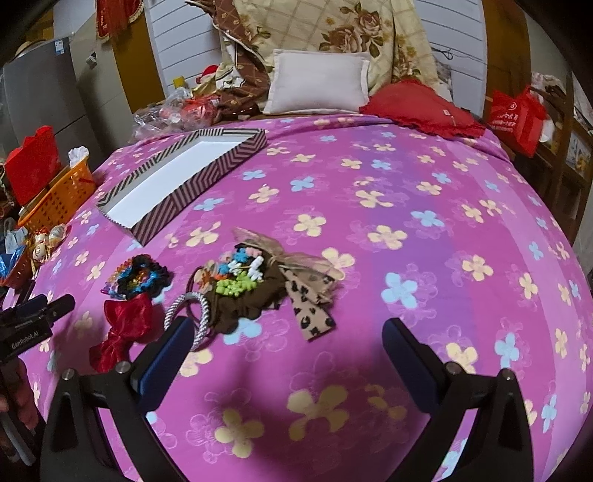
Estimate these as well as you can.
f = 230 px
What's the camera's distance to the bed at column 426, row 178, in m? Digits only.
0.308
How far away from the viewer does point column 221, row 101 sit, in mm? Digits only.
769
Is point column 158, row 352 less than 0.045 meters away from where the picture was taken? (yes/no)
no
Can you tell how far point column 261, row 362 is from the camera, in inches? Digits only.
6.4
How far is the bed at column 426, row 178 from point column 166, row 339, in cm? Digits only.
39.7
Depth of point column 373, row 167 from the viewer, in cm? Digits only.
33.9
